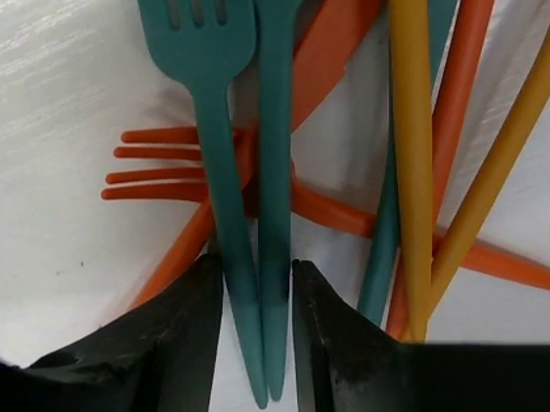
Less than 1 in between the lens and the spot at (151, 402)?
no
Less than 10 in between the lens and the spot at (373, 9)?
yes
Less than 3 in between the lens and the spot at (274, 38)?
no
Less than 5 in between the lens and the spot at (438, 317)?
no
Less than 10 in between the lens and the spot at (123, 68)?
yes
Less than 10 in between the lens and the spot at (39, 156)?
yes
